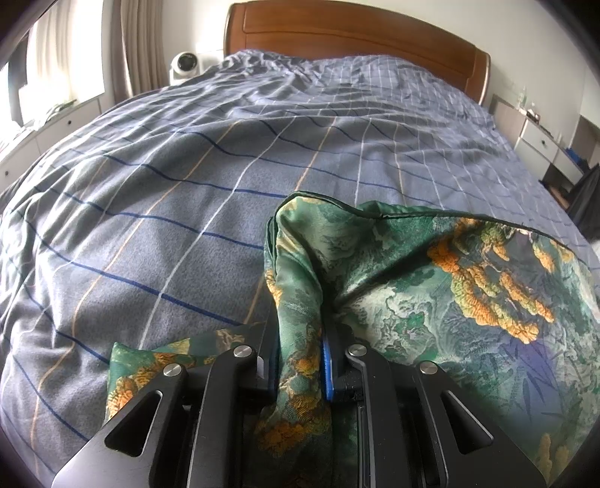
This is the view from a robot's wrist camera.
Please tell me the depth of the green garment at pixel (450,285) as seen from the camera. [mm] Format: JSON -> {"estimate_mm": 118}
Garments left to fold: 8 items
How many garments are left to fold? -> There are 8 items left to fold.
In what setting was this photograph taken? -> A bedroom
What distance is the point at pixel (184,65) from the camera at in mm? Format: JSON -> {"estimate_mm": 1173}
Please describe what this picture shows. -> A gripper with two black jaws is holding a piece of patterned fabric over a bed with checked bedding.
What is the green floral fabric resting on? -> The green floral fabric is on the checked bedding.
